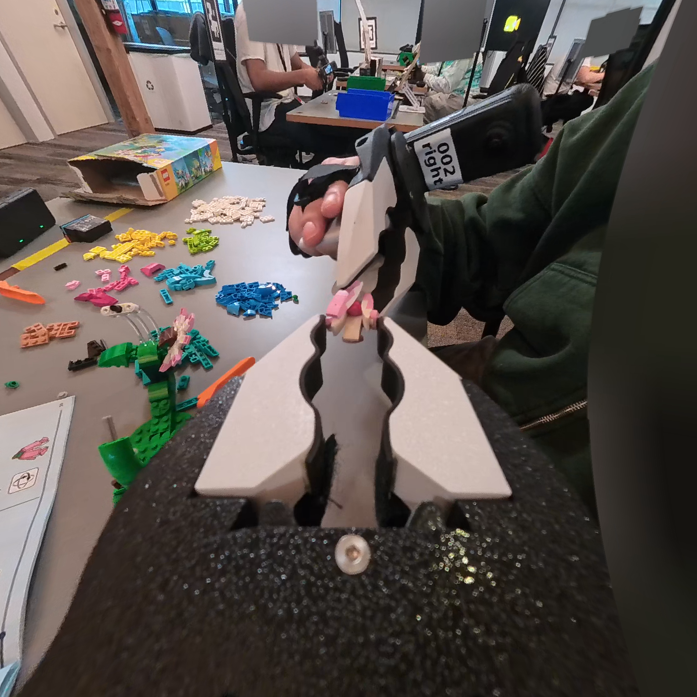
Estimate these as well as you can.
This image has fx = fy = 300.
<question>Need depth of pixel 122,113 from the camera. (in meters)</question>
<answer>2.868 meters, roughly.</answer>
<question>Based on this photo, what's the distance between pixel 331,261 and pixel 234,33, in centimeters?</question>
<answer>Close to 234.0 centimeters.</answer>
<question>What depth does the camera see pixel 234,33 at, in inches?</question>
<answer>Its depth is about 71.6 inches.</answer>
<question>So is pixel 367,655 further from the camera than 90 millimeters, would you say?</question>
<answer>Nope</answer>
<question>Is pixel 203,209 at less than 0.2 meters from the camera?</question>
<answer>Nope</answer>
